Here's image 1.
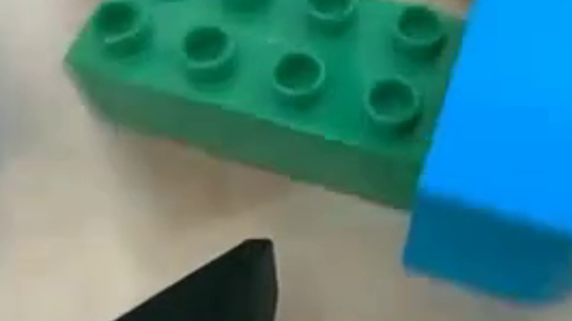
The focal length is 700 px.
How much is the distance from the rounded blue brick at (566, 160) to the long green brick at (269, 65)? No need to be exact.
5 centimetres
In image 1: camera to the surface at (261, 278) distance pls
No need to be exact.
10 centimetres
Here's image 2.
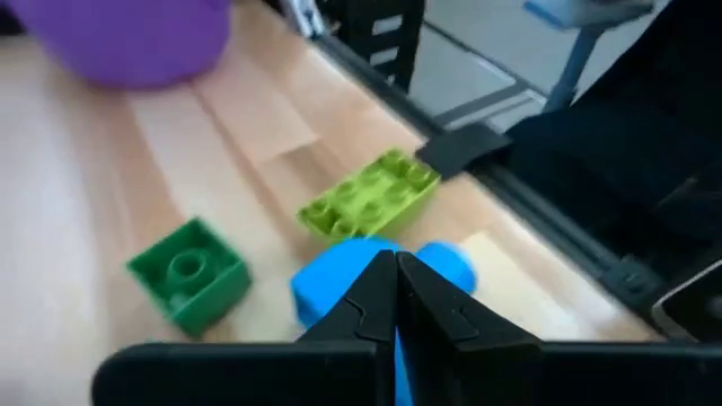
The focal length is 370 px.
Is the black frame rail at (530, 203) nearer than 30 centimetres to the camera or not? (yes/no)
Yes
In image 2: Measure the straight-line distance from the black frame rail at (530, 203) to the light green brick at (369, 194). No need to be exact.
9 centimetres
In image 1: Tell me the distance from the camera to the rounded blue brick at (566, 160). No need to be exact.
8 centimetres
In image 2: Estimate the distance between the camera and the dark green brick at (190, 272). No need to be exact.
14 centimetres
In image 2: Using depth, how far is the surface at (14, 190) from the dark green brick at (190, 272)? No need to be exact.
12 centimetres
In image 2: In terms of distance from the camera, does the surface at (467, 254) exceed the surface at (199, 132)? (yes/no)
No
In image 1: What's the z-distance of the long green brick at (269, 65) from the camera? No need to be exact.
12 centimetres
